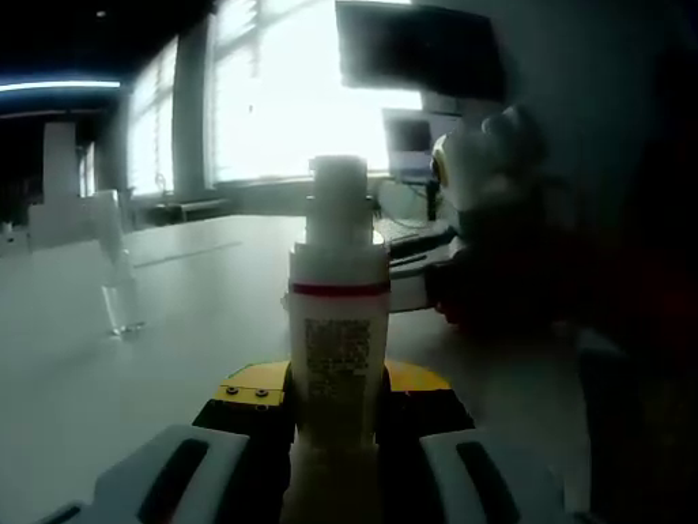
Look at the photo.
Q: So how far away from us is the dark monitor near [395, 45] in this picture? Round it. Use a full sentence.
A: The dark monitor near [395, 45] is at a depth of 31 in.
Q: Jaw opening for the bottle near [338, 275]? Round it. Use a full sentence.
A: The estimated width of the bottle near [338, 275] is 1 in.
